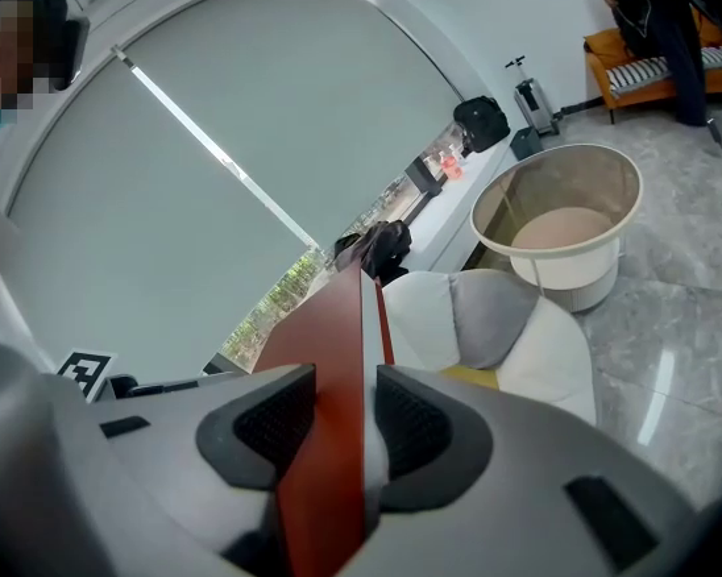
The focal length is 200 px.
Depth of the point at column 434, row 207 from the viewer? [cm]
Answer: 110.6
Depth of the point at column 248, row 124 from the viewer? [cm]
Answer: 64.9
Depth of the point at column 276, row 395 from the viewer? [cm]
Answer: 7.8
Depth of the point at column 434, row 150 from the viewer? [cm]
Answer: 116.5
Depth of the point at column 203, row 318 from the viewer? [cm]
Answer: 76.0
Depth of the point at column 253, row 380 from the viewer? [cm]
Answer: 8.4
